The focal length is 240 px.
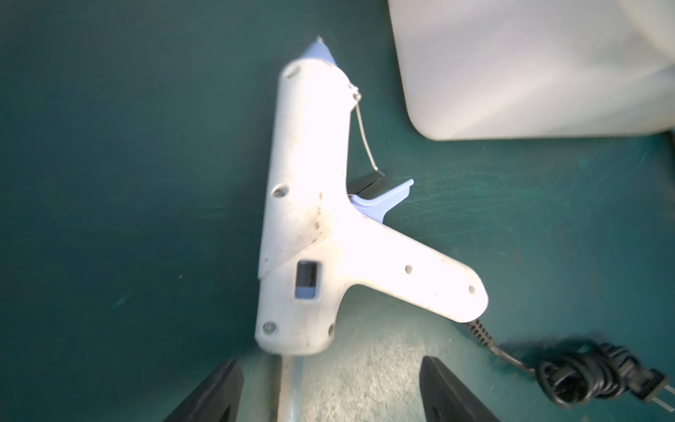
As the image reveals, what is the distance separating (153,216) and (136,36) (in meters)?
0.09

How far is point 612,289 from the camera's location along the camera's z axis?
220 millimetres

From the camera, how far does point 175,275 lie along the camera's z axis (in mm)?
120

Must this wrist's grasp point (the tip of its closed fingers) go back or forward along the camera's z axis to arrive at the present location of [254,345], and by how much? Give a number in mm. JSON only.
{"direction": "forward", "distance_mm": 31}

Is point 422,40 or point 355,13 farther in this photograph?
point 355,13

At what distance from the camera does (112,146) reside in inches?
4.67

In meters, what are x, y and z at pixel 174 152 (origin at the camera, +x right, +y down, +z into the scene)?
(-0.085, -0.035, 0.126)

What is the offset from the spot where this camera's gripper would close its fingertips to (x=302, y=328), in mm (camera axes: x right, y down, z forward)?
(-13, -9, 4)

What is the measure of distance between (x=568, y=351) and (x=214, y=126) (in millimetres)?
307

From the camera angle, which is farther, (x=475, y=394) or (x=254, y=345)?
(x=475, y=394)

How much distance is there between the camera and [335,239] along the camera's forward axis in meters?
0.11

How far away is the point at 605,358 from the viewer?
0.19 metres

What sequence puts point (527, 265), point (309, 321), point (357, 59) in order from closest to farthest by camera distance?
1. point (309, 321)
2. point (357, 59)
3. point (527, 265)

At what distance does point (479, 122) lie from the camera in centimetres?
13.8

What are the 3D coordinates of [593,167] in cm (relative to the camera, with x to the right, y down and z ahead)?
(25.6, -5.1, 23.2)

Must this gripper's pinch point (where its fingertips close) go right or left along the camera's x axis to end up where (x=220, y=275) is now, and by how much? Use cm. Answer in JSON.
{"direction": "left", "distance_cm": 6.0}

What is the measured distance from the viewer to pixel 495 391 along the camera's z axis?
0.552 ft

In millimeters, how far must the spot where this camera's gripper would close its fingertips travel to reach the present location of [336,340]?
46

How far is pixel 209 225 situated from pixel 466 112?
0.15 meters

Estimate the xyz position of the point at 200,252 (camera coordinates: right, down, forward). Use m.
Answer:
(-0.070, 0.015, 0.124)

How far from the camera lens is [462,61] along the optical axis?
121 millimetres

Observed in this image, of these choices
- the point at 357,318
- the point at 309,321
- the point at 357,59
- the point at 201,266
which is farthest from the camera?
the point at 357,59

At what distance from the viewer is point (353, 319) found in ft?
0.47

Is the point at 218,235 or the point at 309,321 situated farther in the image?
the point at 218,235

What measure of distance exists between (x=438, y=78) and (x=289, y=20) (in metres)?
0.10

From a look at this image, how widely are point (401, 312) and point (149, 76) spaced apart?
0.19 metres

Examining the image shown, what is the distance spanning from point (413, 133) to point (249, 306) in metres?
0.15
